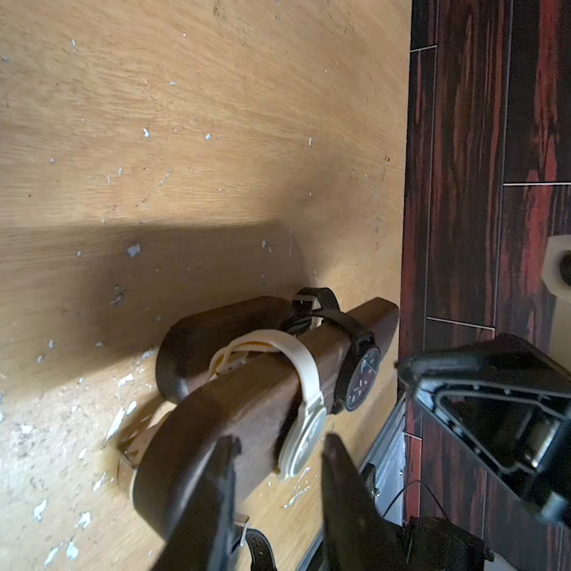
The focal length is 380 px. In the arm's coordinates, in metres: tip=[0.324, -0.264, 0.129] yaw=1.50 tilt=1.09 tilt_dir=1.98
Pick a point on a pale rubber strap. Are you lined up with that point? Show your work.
Pale rubber strap: at (264, 340)
Going straight down, the gripper lands at: (26, 364)
Error right in the picture ≈ 0.068 m
Error up in the picture ≈ 0.002 m
Picture right, in the arm's axes = (cos(yaw), sin(yaw)) = (cos(1.50), sin(1.50)) = (0.071, 0.997)
Picture up, in the arm's axes = (-sin(yaw), cos(yaw)) = (-0.997, 0.071)
Move = error right × picture right + error up × picture up = 0.068 × (0.071, 0.997) + 0.002 × (-0.997, 0.071) = (0.003, 0.068) m
New position = tip + move = (0.324, -0.264) + (0.003, 0.068) = (0.327, -0.196) m
Length of the move = √(0.003² + 0.068²) = 0.068 m
Lined up (within 0.02 m)? 0.068 ≥ 0.02, so no
